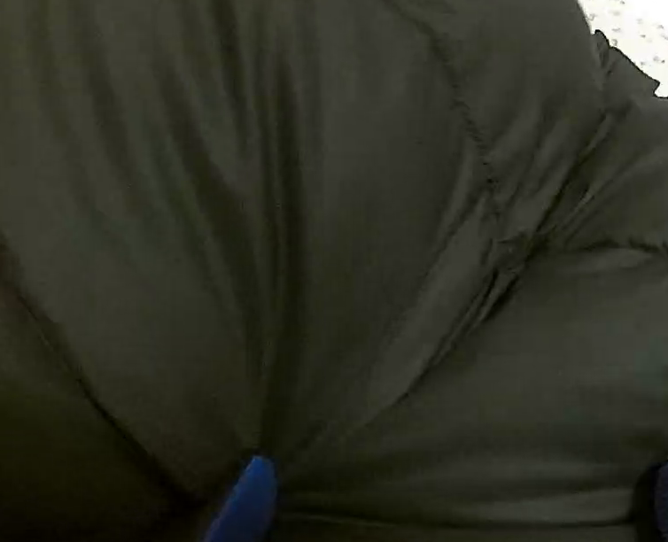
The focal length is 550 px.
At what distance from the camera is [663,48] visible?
1.400 ft

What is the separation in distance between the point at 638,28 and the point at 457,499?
529 millimetres

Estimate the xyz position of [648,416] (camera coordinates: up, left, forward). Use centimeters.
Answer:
(-3.2, -6.8, 10.2)

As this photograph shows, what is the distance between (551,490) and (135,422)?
0.085m

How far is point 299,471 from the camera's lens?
110 mm

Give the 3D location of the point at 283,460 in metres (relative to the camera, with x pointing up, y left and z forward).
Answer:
(-0.039, 0.012, 0.110)

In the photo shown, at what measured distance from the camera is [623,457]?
0.331 ft

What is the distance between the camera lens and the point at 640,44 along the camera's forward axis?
42.2 centimetres

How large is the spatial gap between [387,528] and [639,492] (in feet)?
0.183

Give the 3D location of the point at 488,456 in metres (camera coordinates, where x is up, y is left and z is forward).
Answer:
(-0.038, -0.031, 0.104)

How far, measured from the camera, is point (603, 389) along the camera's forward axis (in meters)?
0.104

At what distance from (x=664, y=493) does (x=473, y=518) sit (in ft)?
0.133

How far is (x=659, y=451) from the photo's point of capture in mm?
100

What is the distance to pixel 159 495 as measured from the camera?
0.099m

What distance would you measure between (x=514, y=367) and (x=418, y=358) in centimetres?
2.1

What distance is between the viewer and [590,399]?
0.341 feet

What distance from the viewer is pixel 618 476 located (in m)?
0.100
